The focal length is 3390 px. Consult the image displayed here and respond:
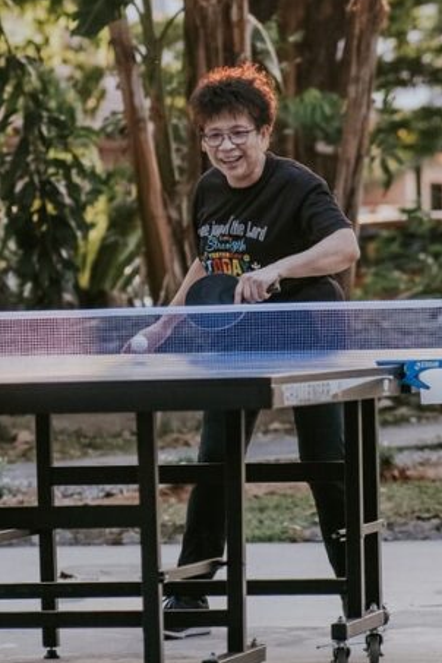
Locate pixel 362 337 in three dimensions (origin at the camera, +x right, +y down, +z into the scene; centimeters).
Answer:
(44, 2, 1055)

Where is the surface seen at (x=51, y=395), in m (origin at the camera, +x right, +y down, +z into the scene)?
(-0.43, 0.16, 8.67)

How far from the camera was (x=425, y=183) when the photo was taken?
7322 cm

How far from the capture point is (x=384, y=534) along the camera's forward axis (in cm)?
1587

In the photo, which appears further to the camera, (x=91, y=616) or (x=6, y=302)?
(x=6, y=302)

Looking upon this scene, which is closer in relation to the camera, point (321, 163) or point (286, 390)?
point (286, 390)

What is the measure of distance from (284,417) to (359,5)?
5129 mm

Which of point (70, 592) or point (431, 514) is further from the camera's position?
point (431, 514)

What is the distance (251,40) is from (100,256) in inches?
233

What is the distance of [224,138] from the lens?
36.2ft

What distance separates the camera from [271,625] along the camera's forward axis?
1226 cm

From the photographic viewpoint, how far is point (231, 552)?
372 inches

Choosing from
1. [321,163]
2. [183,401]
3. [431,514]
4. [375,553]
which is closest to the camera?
[183,401]

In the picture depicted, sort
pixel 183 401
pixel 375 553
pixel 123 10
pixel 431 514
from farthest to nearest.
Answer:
pixel 123 10 > pixel 431 514 > pixel 375 553 > pixel 183 401

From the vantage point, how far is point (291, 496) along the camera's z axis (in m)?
18.1

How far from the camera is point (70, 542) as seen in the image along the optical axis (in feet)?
53.5

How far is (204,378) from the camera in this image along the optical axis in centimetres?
847

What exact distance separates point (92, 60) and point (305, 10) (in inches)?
528

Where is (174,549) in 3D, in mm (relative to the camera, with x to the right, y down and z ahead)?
(-207, 978, 15287)

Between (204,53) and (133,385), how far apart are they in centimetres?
1037

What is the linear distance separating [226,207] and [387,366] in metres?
1.65

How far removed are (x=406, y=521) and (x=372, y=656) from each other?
5243 millimetres

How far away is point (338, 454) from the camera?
438 inches
